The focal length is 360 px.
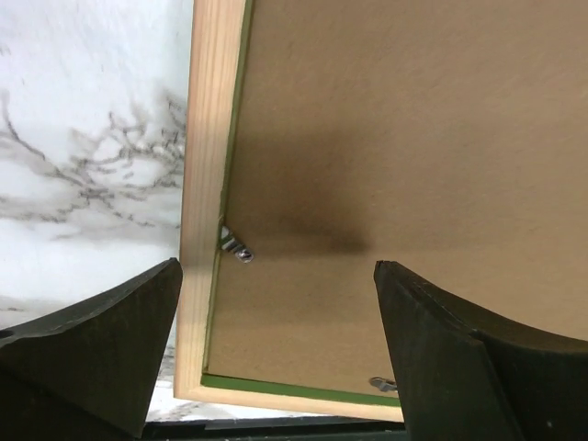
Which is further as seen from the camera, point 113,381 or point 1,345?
point 113,381

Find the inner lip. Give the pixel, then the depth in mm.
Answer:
(231, 139), 139 mm

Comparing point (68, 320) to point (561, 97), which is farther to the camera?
point (561, 97)

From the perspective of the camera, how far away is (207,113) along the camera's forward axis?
0.416ft

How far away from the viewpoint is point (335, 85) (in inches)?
5.24

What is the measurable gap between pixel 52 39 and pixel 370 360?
209 millimetres

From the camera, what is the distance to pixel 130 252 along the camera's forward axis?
6.96 inches

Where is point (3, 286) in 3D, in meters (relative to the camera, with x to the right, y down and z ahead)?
(-0.154, 0.032, 0.186)

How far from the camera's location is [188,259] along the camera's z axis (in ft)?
0.52

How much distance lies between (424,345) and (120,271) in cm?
15.2

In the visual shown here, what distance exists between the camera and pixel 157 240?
17.3 cm

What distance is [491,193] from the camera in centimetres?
15.5

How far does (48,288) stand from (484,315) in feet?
0.67

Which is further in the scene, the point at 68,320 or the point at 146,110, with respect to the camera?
the point at 146,110

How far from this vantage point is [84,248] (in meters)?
0.17

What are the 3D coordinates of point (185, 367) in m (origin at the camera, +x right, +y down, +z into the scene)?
(-0.060, 0.077, 0.193)

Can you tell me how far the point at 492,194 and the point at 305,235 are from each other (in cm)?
8.4

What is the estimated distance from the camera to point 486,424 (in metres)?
0.07
